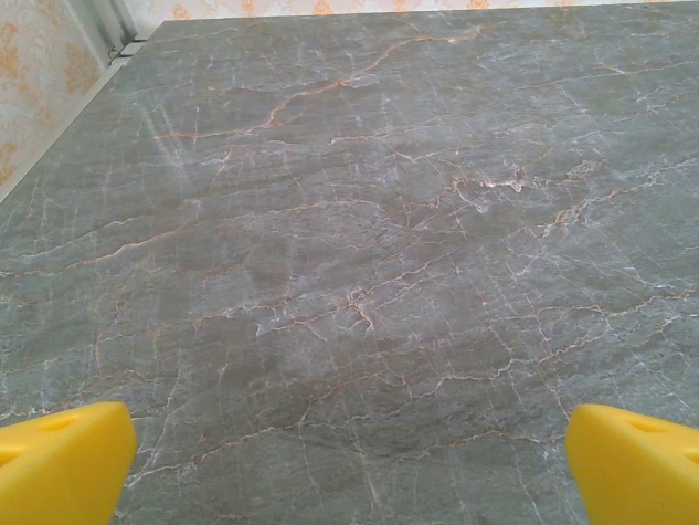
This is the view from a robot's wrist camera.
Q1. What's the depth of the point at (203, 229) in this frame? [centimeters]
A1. 23.0 cm.

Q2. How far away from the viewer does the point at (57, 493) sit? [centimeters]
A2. 7.3 cm.

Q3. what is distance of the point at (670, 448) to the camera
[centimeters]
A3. 7.1 cm.

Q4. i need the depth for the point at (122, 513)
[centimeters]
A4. 14.8 cm.

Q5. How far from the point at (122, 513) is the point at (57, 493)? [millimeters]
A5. 94 mm.

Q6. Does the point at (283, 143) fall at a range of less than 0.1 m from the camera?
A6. No.

